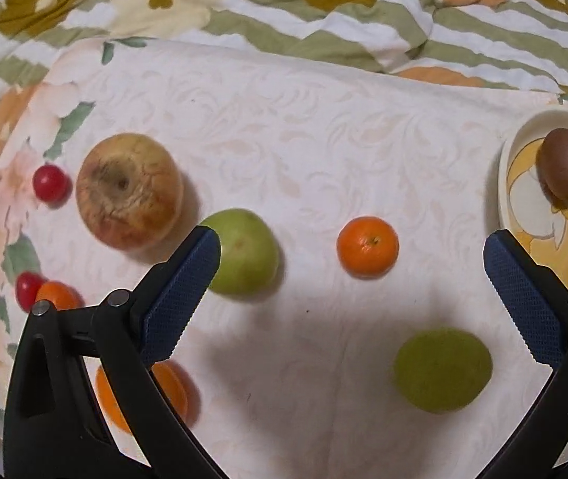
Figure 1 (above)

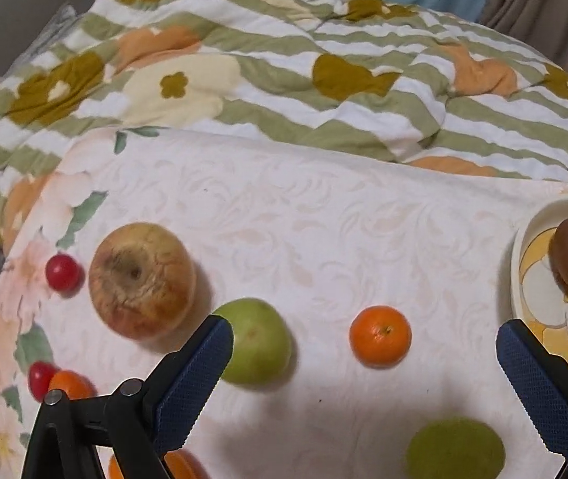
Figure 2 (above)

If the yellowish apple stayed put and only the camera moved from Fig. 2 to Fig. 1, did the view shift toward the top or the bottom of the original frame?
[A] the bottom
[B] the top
[A]
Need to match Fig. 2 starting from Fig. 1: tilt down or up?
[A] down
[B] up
[B]
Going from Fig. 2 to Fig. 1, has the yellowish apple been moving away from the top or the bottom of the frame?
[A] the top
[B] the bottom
[B]
